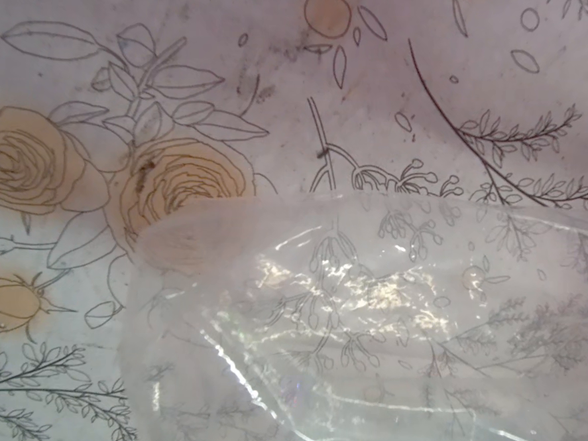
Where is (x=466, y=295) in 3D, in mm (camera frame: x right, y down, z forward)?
(63, 26, 153)

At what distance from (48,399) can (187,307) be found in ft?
0.16

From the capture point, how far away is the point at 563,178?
0.460ft

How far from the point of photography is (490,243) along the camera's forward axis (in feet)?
0.48

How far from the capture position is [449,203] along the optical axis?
142mm

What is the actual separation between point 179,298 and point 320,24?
0.09 metres

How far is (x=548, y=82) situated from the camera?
130mm

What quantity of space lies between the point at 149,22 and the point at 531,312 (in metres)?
0.15

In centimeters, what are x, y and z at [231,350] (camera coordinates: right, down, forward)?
(-1.9, 4.0, 15.4)

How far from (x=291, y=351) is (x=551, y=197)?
104 mm

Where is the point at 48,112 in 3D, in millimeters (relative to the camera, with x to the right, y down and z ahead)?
(-60, -26, 131)

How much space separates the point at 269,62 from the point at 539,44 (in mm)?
83

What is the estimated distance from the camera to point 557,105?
13.2 centimetres

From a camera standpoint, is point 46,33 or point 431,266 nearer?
point 46,33

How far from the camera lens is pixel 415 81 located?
0.13 m

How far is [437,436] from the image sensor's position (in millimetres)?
171

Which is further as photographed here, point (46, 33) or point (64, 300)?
point (64, 300)

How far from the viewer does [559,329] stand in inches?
6.26

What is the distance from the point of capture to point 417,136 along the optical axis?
13.5 centimetres

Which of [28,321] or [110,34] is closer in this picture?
[110,34]
